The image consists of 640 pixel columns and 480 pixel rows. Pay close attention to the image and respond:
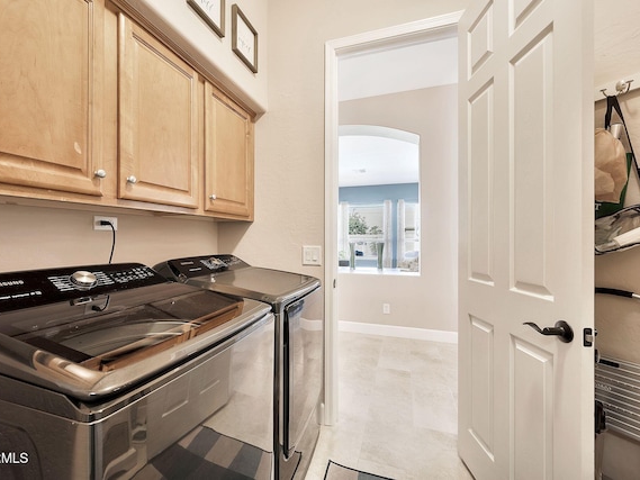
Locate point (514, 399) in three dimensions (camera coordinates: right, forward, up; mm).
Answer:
(753, 1157, -622)

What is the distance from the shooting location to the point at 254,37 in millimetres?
1763

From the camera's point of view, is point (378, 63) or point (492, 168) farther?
point (378, 63)

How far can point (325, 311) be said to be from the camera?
180 centimetres

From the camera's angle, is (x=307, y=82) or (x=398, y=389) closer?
(x=307, y=82)

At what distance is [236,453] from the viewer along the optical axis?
0.80 meters

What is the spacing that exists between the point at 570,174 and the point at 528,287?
16.4 inches

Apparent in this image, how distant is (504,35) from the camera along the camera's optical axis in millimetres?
1208

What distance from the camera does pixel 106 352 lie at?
21.6 inches

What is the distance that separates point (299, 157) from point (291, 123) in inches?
9.4

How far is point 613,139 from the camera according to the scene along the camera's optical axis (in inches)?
42.4

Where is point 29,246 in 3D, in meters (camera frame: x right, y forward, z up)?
(-1.05, 0.98, -0.02)

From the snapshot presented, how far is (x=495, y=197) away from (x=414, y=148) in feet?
12.2

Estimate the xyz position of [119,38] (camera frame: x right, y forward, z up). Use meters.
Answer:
(-0.70, 0.97, 0.71)

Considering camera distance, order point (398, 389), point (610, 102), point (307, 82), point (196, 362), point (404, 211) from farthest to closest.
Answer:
point (404, 211) → point (398, 389) → point (307, 82) → point (610, 102) → point (196, 362)

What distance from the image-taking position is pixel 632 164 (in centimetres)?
112

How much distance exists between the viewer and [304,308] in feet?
4.38

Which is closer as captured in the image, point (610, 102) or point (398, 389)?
point (610, 102)

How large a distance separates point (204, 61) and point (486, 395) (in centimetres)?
202

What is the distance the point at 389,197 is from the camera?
6.65 meters

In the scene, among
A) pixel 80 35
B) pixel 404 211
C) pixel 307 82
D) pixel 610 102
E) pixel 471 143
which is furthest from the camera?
pixel 404 211

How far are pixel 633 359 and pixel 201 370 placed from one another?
1513 millimetres

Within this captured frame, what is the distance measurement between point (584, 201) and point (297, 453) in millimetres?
1459
